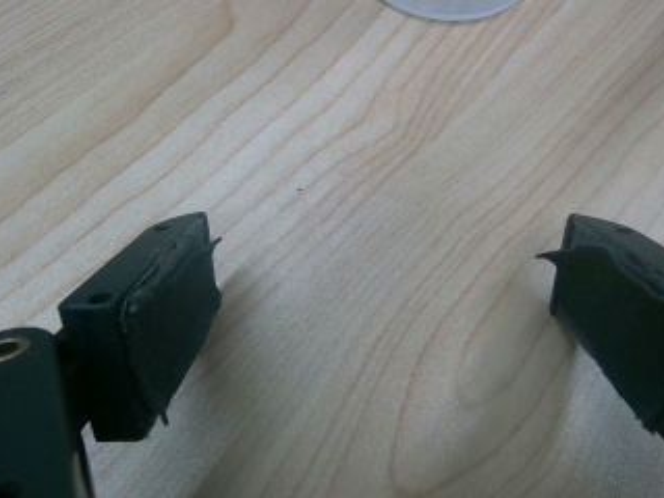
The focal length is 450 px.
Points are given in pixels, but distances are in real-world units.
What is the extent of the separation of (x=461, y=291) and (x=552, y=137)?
0.053m

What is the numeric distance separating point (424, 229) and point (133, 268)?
6.6cm

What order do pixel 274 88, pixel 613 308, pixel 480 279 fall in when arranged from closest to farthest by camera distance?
1. pixel 613 308
2. pixel 480 279
3. pixel 274 88

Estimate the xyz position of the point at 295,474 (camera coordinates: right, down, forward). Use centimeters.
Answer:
(-0.7, 4.4, 8.8)

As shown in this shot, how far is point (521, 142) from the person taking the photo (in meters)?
0.119

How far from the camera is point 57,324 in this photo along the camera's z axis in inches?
4.05

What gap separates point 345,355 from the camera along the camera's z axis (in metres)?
0.097

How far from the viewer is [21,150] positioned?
0.405 feet

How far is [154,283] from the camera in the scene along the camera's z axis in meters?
0.070

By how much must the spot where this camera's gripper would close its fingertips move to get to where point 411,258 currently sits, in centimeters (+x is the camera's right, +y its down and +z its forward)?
(1.0, 0.7, -0.1)

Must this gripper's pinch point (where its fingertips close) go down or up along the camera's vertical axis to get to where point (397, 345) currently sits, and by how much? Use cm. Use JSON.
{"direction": "down", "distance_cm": 2.6}

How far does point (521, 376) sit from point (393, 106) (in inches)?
3.06

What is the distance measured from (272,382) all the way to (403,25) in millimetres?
113

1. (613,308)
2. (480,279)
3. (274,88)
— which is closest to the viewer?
(613,308)

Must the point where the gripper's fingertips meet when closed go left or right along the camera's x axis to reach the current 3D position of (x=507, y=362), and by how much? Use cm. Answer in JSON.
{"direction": "right", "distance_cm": 2.8}

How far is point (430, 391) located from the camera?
93 mm

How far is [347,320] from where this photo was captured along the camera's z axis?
0.329 feet

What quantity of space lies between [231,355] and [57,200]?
0.062 m

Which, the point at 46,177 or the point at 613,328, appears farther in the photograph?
the point at 46,177

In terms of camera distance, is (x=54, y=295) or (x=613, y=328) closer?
(x=613, y=328)

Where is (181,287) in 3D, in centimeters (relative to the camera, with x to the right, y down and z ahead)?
(-2.6, 0.7, 7.9)

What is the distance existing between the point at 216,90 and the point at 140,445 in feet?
0.307

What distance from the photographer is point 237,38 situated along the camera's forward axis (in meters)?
0.139

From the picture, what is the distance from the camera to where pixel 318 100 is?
0.418 ft

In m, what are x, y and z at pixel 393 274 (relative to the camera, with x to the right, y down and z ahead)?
(0.014, 0.006, 0.104)

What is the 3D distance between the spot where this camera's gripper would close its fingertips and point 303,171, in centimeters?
2.5
